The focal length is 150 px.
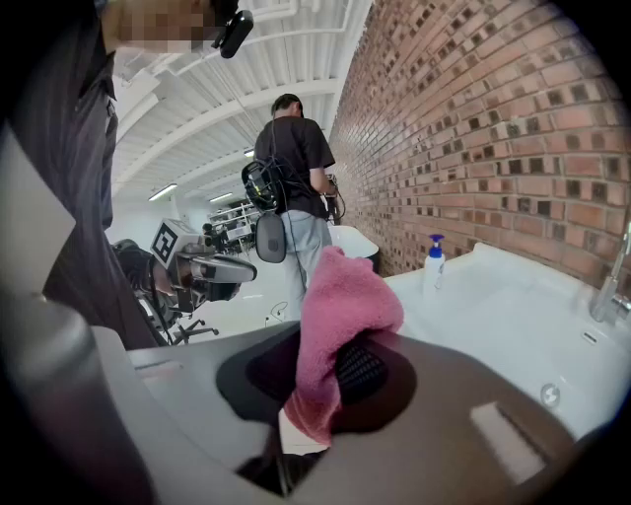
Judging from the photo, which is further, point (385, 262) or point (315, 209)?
point (385, 262)

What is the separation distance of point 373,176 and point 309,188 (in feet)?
3.05

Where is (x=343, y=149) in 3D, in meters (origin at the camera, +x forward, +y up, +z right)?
(2.041, 1.535, 0.404)

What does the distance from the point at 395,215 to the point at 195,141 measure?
384.1 cm

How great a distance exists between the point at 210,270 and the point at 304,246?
0.62m

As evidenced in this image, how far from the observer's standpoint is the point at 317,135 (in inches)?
25.75

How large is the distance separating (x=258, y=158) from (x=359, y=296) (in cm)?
91.6

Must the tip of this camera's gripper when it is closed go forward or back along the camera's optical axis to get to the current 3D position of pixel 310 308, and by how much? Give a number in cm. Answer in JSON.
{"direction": "back", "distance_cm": 2.1}

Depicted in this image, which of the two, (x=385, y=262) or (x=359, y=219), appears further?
(x=359, y=219)

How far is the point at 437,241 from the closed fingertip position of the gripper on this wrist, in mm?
346

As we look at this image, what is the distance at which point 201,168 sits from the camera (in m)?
3.35

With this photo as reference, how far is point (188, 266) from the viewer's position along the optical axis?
0.617 feet

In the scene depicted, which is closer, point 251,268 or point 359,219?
point 251,268

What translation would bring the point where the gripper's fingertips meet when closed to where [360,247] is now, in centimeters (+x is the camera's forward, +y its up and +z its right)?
(165.6, 7.3, 52.6)

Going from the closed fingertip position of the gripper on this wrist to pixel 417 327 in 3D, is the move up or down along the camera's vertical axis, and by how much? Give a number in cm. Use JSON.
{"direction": "down", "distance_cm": 11.8}

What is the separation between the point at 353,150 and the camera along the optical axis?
5.450 feet

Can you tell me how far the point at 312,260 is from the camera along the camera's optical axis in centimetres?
83.7

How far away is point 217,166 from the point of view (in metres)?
3.38

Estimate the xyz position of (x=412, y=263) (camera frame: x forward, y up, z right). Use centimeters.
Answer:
(100.8, -11.4, 71.5)

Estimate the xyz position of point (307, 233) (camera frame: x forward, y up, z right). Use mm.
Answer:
(796, 83, -55)

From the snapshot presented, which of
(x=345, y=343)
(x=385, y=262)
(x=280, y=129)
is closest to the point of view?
(x=345, y=343)

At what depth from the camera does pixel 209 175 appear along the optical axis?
3662 millimetres

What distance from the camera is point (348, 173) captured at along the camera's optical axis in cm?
213.0

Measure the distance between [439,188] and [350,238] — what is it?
148.6 cm

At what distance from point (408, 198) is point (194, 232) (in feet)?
3.69

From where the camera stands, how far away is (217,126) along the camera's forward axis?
6.559 ft

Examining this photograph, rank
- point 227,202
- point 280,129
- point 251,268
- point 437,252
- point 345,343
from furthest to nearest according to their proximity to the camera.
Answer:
point 227,202 > point 280,129 > point 437,252 > point 251,268 > point 345,343
